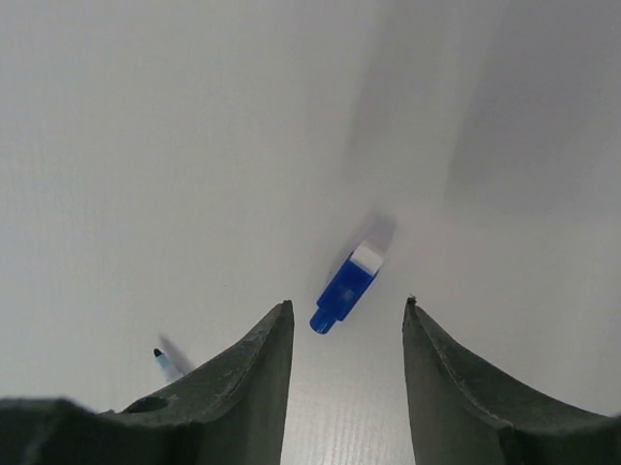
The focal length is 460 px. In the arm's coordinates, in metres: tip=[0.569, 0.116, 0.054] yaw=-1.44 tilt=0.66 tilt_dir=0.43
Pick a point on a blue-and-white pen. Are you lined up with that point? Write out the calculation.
Blue-and-white pen: at (161, 359)
Spot straight below the gripper: (365, 283)
Gap right in the image ≈ -0.098 m
Gap up in the image ≈ -0.048 m
Image right, in the arm's axes = (cos(yaw), sin(yaw)) = (cos(-1.44), sin(-1.44)) = (0.130, -0.991)
Image up, in the arm's axes = (-sin(yaw), cos(yaw)) = (0.991, 0.130)
Move = gap right × image right + gap up × image up = -0.098 × (0.130, -0.991) + (-0.048) × (0.991, 0.130) = (-0.060, 0.091) m
Target = tip + move = (0.569, 0.116) + (-0.060, 0.091) = (0.509, 0.207) m
Length of the move = √((-0.060)² + 0.091²) = 0.109 m
Lined up (within 0.02 m)? 0.109 ≥ 0.02, so no
